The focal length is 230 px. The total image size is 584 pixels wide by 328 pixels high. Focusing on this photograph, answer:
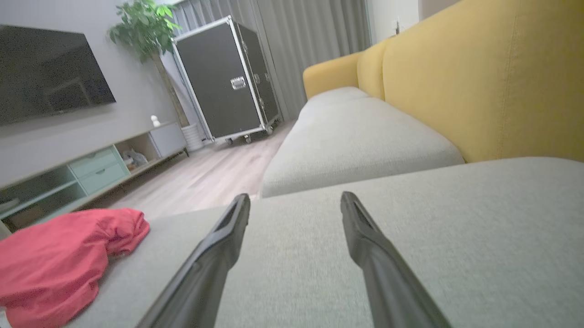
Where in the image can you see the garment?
(59, 259)

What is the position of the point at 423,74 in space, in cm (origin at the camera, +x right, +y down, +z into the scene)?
(45.8, -37.7, 77.5)

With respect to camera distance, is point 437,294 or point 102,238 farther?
point 102,238

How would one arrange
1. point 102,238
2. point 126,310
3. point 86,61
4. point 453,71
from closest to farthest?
point 126,310 → point 102,238 → point 453,71 → point 86,61

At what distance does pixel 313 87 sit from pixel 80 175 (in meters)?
2.348

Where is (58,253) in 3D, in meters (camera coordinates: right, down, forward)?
(-0.357, 0.108, 0.326)

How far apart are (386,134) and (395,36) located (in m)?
0.908

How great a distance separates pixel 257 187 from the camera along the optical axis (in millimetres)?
1475

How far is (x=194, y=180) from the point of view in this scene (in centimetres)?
196.9

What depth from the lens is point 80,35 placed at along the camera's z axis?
205.9 cm

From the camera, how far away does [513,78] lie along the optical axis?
0.419 metres

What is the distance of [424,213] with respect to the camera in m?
0.287

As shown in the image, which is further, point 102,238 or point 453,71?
point 453,71

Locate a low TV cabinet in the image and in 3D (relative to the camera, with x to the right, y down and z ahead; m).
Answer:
(81,173), at (-1.679, -0.073, 1.738)

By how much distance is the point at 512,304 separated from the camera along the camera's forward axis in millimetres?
168

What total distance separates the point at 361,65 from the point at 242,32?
1328 mm

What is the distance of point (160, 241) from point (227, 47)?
96.32 inches

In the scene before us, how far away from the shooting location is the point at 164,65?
124.49 inches

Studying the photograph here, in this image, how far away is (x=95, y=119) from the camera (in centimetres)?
220.6

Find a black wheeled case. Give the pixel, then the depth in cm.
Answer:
(228, 77), 241.5 cm
